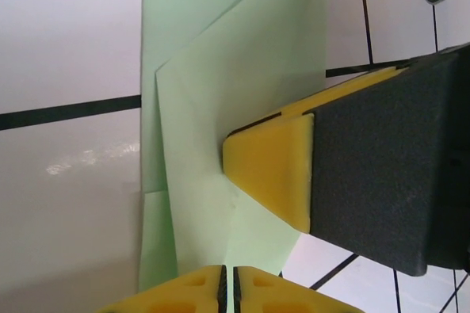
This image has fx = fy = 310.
How far sideways must you move the gripper to be aligned with the part-folded green paper sheet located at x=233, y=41? Give it in m. Just the number. Use signs: + is right.
Answer:
0.001
i need the depth for the part-folded green paper sheet
Give it in m. Just the number.
Answer:
0.120
Up or down in the image to point at the part-folded green paper sheet?
Answer:
up
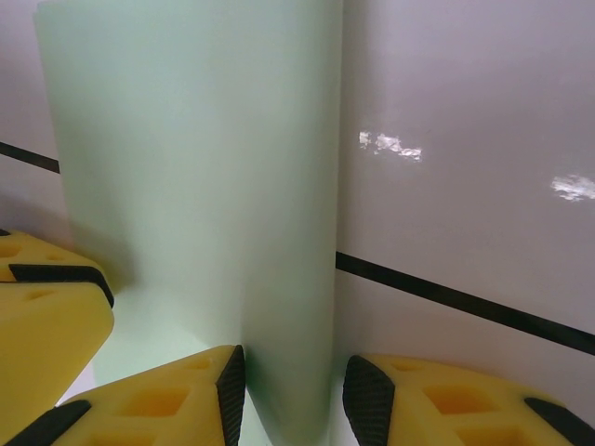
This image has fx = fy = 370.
How far sideways must you move the gripper to be aligned with the mint-green paper sheet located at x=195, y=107? Give it in m. Just the number. Positive means right.
Answer:
-0.025
i need the depth for the mint-green paper sheet
Give it in m. Just the number.
Answer:
0.082
Up or down in the image to point at the mint-green paper sheet?
Answer:
up
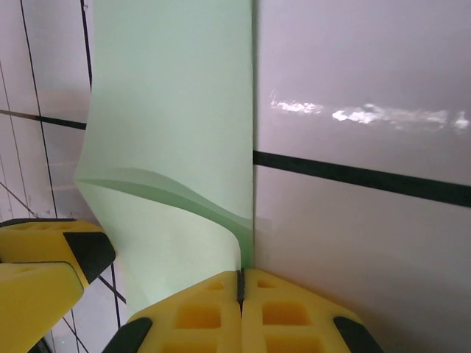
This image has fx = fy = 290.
How far sideways must you move the gripper to be aligned with the part-folded green paper sheet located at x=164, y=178? Give it in m. Just the number. Use signs: + is right.
Answer:
-0.030
i need the depth for the part-folded green paper sheet
Give it in m. Just the number.
Answer:
0.116
Up or down in the image to point at the part-folded green paper sheet?
Answer:
up
